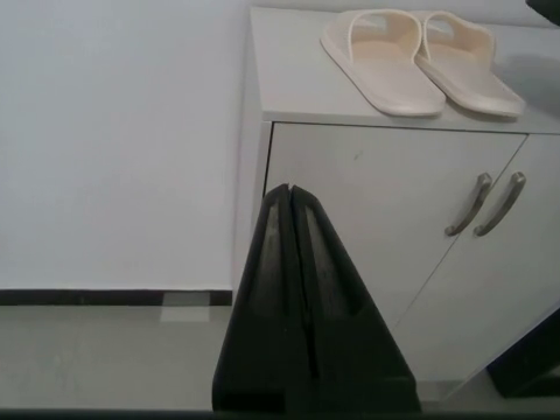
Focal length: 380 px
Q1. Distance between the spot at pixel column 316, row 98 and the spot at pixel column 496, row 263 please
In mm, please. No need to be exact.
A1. 305 millimetres

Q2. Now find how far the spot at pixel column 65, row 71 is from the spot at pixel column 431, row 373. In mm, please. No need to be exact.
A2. 742 millimetres

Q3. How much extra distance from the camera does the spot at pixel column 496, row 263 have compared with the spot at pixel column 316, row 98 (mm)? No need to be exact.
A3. 154 millimetres

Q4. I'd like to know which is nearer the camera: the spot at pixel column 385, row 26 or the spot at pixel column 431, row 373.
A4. the spot at pixel column 385, row 26

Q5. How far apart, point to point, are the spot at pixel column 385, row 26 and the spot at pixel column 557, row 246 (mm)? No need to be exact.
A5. 308 millimetres

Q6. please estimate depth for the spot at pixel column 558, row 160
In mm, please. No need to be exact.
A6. 347 millimetres

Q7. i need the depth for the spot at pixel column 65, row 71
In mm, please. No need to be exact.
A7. 475 millimetres

